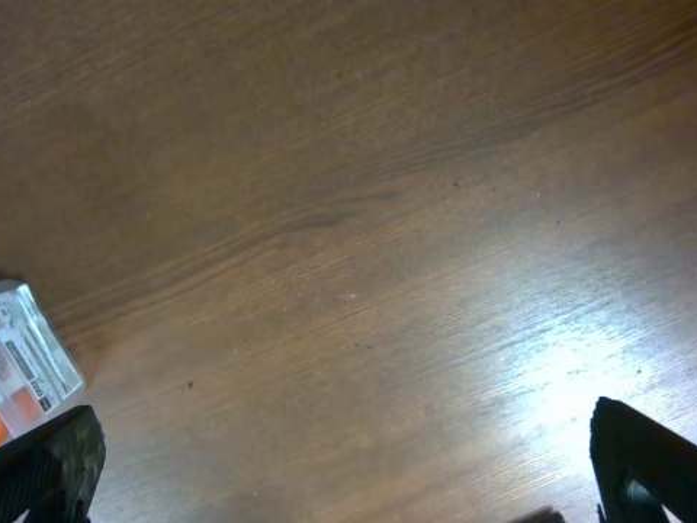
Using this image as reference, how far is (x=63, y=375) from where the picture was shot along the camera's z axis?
1.176 ft

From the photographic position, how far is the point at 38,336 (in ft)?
1.15

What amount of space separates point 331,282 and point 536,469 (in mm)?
247

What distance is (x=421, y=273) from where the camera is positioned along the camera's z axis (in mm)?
384

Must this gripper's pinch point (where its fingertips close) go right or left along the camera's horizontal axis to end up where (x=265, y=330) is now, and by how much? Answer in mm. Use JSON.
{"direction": "left", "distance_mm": 65}

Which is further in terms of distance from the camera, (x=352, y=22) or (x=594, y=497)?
(x=352, y=22)

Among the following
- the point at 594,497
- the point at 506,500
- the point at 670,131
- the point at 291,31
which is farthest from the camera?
the point at 506,500

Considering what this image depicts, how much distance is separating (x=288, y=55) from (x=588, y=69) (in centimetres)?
22.8

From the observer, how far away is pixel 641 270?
1.287 feet

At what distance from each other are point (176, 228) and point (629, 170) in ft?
1.18

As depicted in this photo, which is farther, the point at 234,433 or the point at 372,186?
the point at 234,433

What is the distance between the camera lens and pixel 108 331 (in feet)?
1.24

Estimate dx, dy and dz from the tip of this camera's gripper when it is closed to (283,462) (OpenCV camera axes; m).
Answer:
(-0.052, 0.140, 0.312)

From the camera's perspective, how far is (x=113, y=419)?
1.287ft

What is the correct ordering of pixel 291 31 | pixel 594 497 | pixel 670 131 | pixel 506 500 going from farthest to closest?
pixel 506 500 → pixel 670 131 → pixel 291 31 → pixel 594 497

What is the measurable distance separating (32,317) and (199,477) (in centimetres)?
19.2

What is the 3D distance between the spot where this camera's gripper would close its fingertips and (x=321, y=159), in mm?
293

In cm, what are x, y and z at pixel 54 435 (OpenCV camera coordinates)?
(-4.9, 2.9, 7.6)

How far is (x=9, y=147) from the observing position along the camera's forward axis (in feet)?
1.15

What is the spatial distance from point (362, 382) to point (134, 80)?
0.30 m

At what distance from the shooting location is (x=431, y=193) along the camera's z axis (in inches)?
14.68

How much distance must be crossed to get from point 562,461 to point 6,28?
570mm

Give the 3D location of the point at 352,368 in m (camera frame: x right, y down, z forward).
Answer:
(0.003, 0.089, 0.395)

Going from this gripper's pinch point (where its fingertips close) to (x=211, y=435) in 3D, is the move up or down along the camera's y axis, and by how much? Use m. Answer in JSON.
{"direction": "down", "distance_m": 0.115}

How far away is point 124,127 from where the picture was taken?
1.155 ft

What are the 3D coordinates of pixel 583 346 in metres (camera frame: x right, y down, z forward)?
(0.196, 0.071, 0.401)

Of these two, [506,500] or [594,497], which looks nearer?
[594,497]
